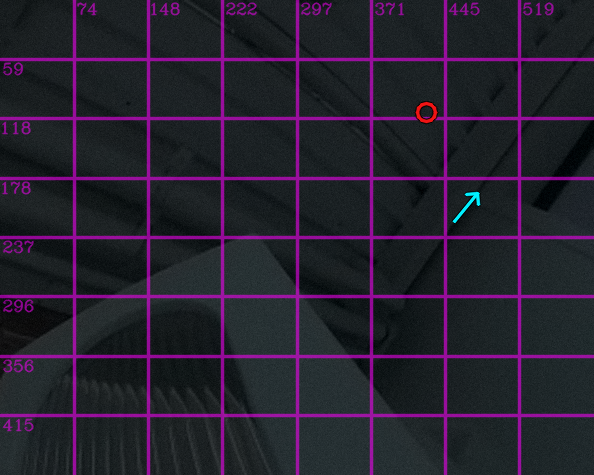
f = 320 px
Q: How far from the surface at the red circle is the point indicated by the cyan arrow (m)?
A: around 0.46 m
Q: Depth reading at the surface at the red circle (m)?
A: around 1.48 m
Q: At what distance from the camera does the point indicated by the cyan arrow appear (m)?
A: around 1.48 m
